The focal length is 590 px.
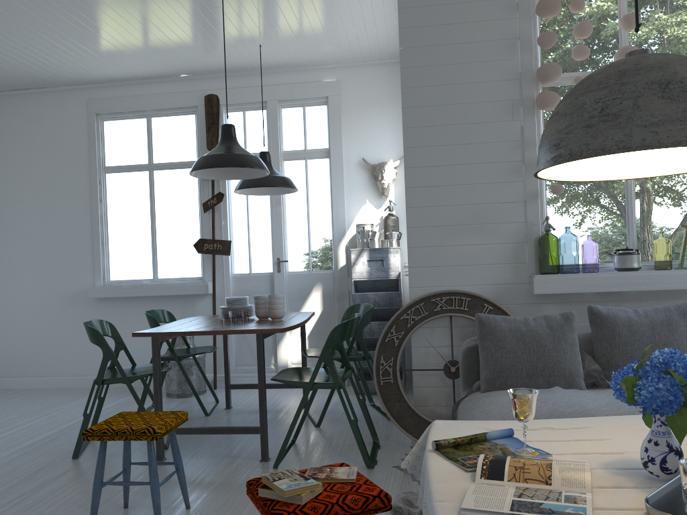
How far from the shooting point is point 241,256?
705cm

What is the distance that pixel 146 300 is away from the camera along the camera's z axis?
714cm

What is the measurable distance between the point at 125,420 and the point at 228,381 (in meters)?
2.61

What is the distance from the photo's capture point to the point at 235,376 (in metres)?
6.84

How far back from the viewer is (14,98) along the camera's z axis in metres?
7.33

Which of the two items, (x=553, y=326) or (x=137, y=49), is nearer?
(x=553, y=326)

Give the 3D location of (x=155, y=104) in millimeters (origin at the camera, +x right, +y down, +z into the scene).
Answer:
(-2245, -1950, 7097)

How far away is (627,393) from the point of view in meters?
1.66

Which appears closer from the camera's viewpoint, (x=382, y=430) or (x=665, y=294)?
(x=665, y=294)

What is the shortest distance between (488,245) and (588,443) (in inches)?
97.8

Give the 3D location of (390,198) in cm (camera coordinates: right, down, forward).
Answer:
(53, -79, 677)

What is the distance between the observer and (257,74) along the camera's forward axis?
6.95 metres

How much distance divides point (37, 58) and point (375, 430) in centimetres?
521

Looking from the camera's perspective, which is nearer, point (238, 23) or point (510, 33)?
point (510, 33)

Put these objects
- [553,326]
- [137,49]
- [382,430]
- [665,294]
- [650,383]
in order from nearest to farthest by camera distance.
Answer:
1. [650,383]
2. [553,326]
3. [665,294]
4. [382,430]
5. [137,49]

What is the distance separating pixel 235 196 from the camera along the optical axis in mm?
7060

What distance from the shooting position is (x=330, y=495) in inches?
79.5

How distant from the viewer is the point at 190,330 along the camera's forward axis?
14.1 feet

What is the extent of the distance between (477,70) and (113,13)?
3275 mm

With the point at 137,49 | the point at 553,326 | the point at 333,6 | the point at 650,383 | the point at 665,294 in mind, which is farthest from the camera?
the point at 137,49

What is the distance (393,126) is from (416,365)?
3316 mm

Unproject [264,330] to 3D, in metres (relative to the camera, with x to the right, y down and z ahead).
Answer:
(-0.55, 0.43, 4.12)

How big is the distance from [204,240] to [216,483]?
359cm
